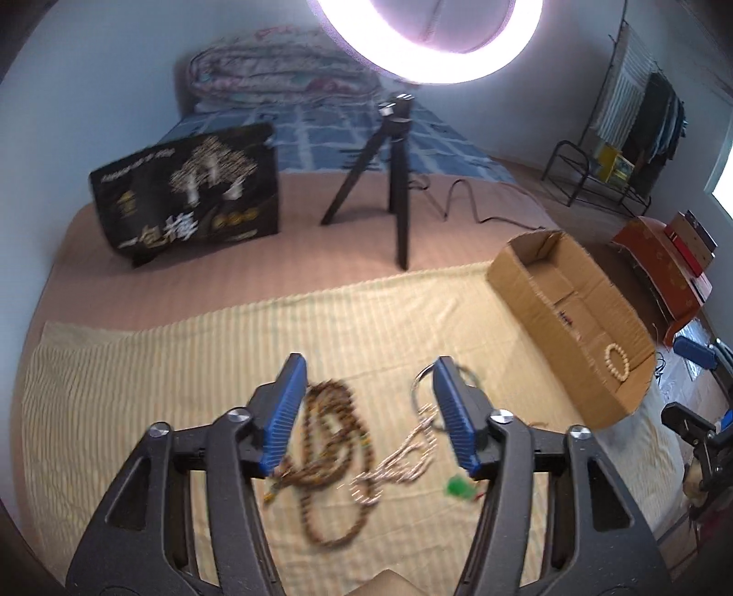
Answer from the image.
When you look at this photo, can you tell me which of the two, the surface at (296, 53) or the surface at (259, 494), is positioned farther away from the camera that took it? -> surface at (296, 53)
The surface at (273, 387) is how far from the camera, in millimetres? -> 92
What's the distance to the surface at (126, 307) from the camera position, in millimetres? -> 240
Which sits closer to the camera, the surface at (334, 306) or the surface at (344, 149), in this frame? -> surface at (334, 306)
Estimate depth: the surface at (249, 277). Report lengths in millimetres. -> 301
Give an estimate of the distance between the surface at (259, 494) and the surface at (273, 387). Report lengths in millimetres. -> 149
